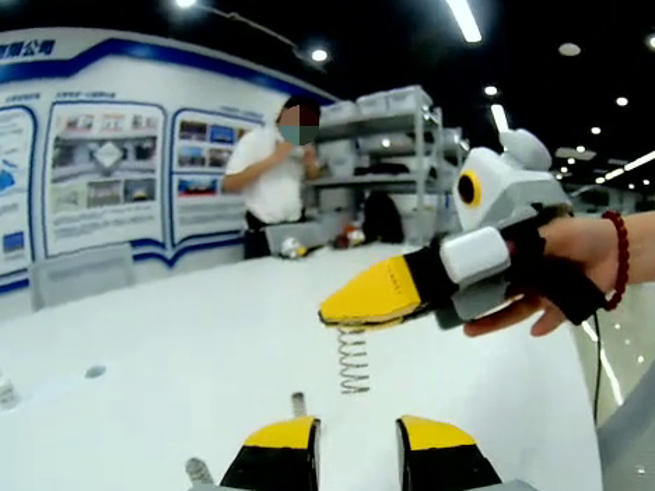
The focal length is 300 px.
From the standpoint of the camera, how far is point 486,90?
3.261m

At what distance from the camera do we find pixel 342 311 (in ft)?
0.461

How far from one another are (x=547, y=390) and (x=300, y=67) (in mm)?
3617

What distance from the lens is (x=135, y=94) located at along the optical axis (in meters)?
1.664

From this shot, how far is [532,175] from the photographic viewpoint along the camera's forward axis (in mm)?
157

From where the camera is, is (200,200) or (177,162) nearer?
(177,162)

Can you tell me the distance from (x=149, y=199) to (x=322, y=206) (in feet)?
6.084

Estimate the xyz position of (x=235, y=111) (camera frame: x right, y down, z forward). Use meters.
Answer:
(-0.845, -1.235, 2.434)

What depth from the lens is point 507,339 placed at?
0.414 meters

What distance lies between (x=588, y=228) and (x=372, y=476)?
245 mm

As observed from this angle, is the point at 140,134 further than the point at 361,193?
No

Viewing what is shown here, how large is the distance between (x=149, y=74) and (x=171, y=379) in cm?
237.5

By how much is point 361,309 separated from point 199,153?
245.8cm

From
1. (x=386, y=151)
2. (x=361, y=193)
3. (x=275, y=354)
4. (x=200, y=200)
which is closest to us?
(x=275, y=354)

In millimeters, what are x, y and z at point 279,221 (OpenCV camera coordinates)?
(-263, -131, 1604)

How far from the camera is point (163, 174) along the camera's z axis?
1969 mm

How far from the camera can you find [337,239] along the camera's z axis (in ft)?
5.287

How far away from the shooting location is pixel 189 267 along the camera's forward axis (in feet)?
7.289

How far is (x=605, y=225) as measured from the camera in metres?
0.137

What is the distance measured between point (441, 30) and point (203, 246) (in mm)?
3097

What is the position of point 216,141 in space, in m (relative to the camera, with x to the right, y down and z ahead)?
(-0.954, -0.897, 2.316)

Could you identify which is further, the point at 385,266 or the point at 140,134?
the point at 140,134

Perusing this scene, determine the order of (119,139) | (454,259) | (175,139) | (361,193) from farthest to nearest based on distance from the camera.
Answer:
(361,193) → (175,139) → (119,139) → (454,259)
